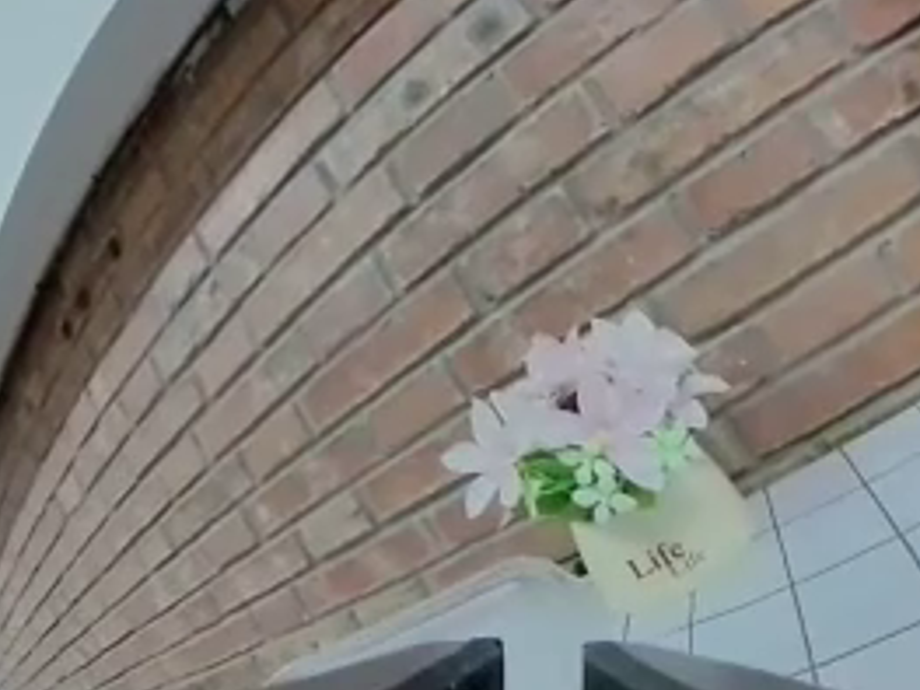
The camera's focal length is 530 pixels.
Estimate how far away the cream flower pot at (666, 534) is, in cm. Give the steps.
Real size ≈ 11.6 cm
Edges: (594, 578), (741, 498)
Apparent size = √((741 − 594)² + (578 − 498)²) = 167 px
Distance from the camera = focal length × real size ÷ apparent size = 530 × 11.6 ÷ 167 = 36.8 cm
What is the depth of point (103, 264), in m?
0.605
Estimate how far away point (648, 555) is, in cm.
33.9
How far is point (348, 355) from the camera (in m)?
0.520
